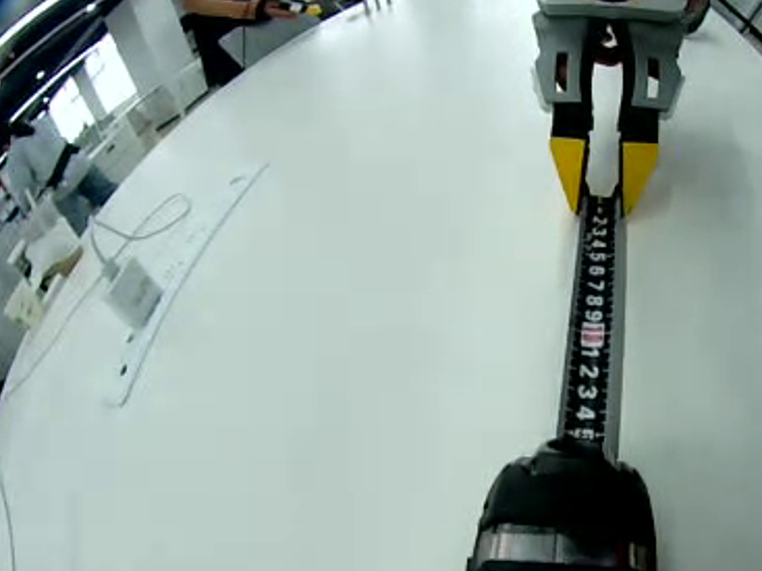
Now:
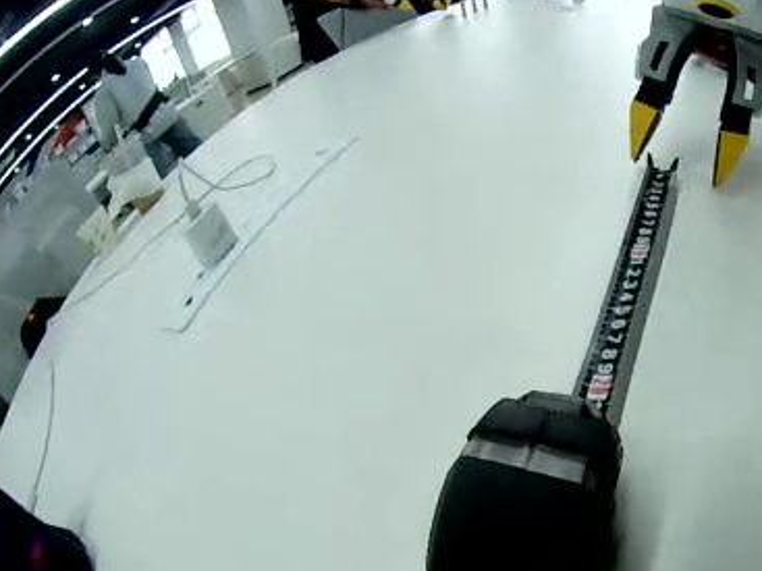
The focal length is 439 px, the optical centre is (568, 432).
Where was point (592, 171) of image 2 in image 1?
[529, 163]
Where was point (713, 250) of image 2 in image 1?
[671, 234]
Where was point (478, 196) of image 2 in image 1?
[410, 206]
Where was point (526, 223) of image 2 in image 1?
[467, 230]
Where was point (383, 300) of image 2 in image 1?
[326, 339]
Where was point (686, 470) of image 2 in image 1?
[687, 480]
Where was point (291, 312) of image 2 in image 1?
[231, 368]
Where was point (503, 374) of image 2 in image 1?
[475, 407]
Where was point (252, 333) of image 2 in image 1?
[193, 397]
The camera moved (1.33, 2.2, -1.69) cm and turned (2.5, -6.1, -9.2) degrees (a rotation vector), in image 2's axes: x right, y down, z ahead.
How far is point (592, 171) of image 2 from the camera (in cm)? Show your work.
Same point in image 1: (529, 163)
Lens distortion: too large to triangulate
Depth by eye ≈ 31.4 cm
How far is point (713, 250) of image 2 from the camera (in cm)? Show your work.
Same point in image 1: (671, 234)
Lens distortion: too large to triangulate
Depth by eye ≈ 26.7 cm
